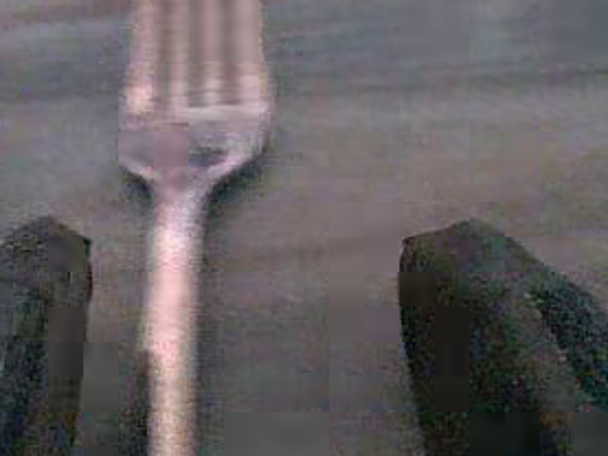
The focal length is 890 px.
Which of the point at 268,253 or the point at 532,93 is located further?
the point at 532,93

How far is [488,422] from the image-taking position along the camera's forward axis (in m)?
0.082

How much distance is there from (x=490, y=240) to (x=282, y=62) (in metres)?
0.053

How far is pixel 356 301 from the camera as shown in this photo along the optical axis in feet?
0.348

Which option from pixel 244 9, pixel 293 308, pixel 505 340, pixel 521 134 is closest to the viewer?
pixel 505 340

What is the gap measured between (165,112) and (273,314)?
43 mm

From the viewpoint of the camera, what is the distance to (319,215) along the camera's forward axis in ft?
0.385

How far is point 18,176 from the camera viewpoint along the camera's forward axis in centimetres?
12.4

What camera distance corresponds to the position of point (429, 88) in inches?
5.38

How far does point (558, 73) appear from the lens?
138mm

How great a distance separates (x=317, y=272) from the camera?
108mm

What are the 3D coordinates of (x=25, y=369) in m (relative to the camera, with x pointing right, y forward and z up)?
(-0.023, 0.072, -0.012)

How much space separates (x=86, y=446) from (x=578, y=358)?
0.053 metres

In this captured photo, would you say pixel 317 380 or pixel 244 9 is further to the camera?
pixel 244 9

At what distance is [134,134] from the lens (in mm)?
130

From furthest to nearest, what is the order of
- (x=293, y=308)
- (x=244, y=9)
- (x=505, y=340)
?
(x=244, y=9), (x=293, y=308), (x=505, y=340)

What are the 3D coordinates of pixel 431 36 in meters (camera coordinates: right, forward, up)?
(0.020, 0.146, 0.031)

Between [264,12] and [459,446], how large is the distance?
89 millimetres

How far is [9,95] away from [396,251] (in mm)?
69

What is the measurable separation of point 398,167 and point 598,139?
2.7 cm

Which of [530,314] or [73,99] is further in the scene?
[73,99]

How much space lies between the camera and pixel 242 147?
0.127m

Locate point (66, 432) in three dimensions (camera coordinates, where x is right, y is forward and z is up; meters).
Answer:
(-0.025, 0.090, -0.021)
